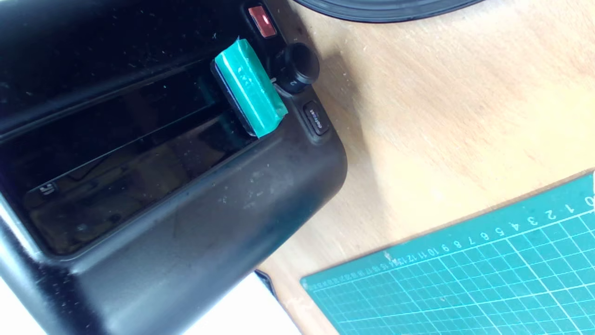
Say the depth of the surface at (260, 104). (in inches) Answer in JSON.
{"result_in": 8.0}
